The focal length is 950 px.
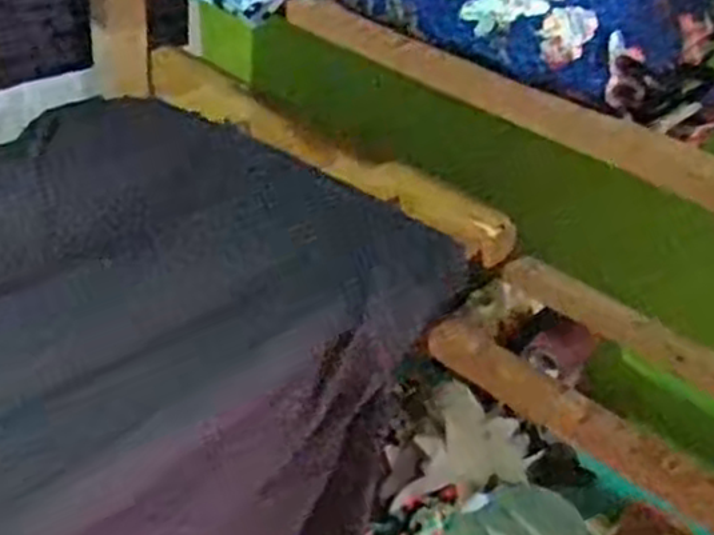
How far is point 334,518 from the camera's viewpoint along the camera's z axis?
82.5 centimetres

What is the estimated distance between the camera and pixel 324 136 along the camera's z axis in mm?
1020

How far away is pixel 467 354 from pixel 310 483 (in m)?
0.170

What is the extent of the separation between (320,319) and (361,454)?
0.124 m

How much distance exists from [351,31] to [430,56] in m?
0.085

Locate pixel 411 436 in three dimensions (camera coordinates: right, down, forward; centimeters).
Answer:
(5.7, 17.3, 99.4)

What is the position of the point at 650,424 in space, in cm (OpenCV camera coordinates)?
(34.0, 18.1, 111.2)

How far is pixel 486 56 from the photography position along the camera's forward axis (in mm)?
697

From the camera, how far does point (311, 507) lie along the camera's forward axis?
2.648 feet

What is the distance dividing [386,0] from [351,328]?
0.876 ft

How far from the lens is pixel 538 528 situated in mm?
891

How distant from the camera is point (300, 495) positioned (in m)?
0.797

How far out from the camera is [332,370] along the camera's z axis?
78.0 centimetres

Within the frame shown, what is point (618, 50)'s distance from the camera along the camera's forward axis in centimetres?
63.5

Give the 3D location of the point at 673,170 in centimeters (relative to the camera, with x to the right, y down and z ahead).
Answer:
(21.0, -6.5, 62.6)

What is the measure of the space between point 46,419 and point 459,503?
0.406 metres

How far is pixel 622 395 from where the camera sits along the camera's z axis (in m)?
1.132
